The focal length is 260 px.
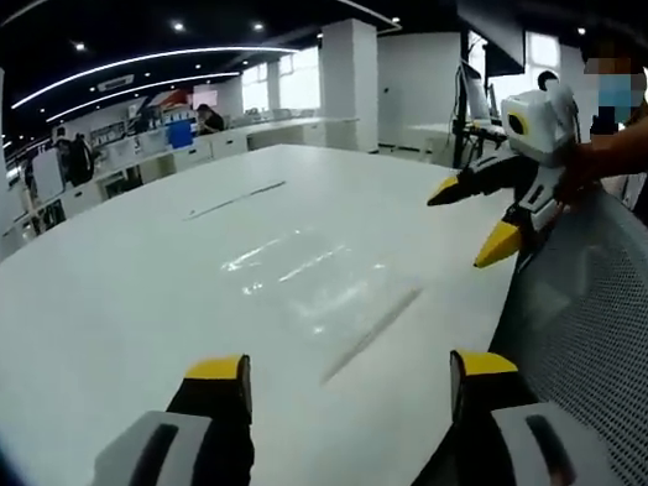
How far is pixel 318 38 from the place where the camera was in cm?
457.7

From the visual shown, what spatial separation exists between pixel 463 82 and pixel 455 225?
0.67 m

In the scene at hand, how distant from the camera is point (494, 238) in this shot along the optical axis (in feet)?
0.63

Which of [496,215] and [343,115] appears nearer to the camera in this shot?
[496,215]

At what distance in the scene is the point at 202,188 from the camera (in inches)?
30.33

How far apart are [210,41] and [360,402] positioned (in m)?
6.43

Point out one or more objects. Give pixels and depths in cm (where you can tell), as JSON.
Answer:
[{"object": "thin dark strip", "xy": [267, 188], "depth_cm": 69.3}, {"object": "white table", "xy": [119, 308]}, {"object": "clear plastic zip bag", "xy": [329, 296]}]

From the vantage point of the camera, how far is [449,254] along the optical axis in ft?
1.16

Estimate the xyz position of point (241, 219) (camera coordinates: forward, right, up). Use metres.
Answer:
(0.520, -0.170, 0.047)

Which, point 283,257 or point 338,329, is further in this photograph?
point 283,257

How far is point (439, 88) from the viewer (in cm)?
414.7

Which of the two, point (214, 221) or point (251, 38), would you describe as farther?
point (251, 38)

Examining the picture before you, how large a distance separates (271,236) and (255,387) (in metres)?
0.28

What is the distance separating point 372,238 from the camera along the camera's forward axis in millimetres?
416

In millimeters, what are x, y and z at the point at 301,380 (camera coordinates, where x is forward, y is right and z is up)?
(207, -22, -120)

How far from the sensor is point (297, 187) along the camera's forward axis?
67.8cm

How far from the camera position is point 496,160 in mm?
222

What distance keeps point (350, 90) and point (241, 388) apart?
16.922 feet
